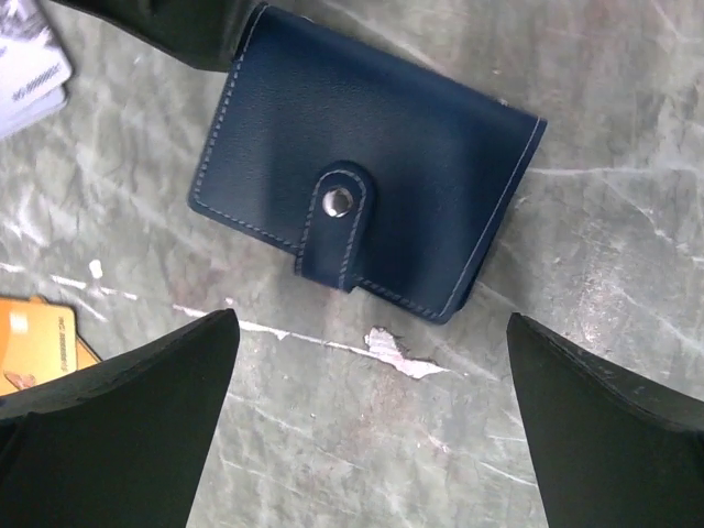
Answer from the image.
Input: Which side of the image would the thin orange-gold card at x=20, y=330 move toward on its way to the wallet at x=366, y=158, the left or the right?
Output: right
Input: Which way does the thin orange-gold card have to go in the picture to reach the wallet? Up or down?
Output: up
